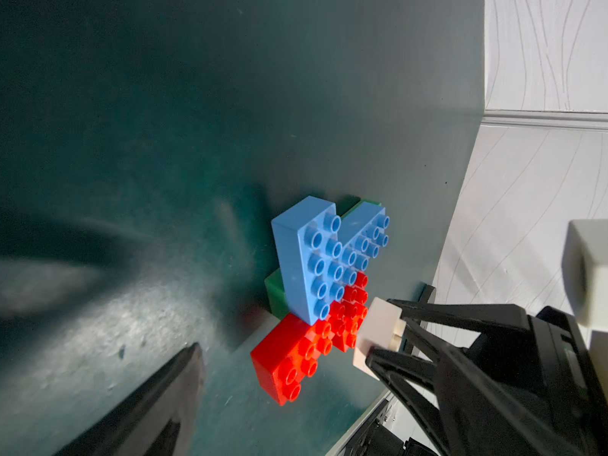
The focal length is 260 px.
Lateral offset, tool tip to the blue brick at (305,228)?
=> Left by 0.8cm
vertical offset, wrist-cam image, gripper line to the blue brick at (305,228)
=> Up by 2.8cm
How far ahead of the fingertips, in the direction they point, is the blue brick at (305,228)?
=> 4.9cm
